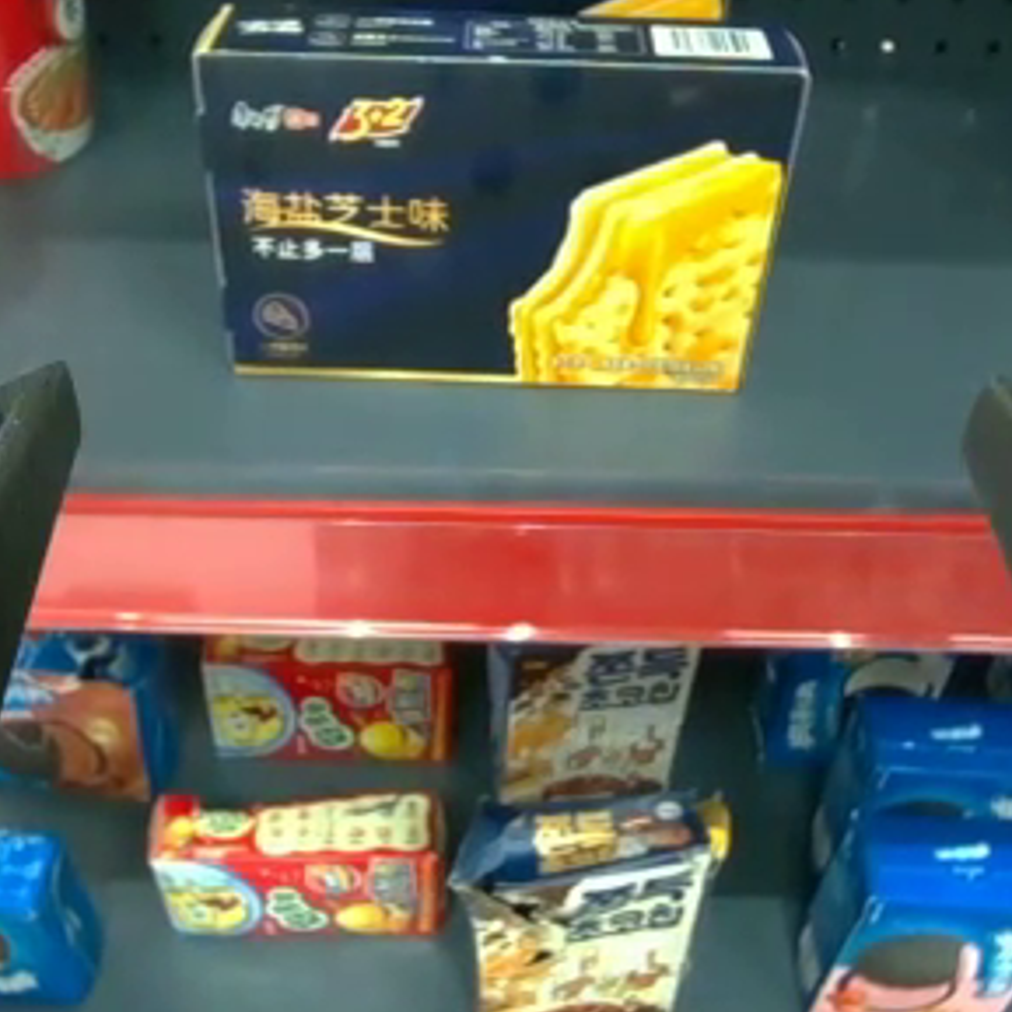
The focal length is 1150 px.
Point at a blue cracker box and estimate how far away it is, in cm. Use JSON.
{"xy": [22, 929], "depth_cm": 55.8}
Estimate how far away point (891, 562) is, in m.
0.310
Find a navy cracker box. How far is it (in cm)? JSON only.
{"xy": [495, 180], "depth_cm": 30.0}
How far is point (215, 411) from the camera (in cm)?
33.5
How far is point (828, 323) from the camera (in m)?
0.378
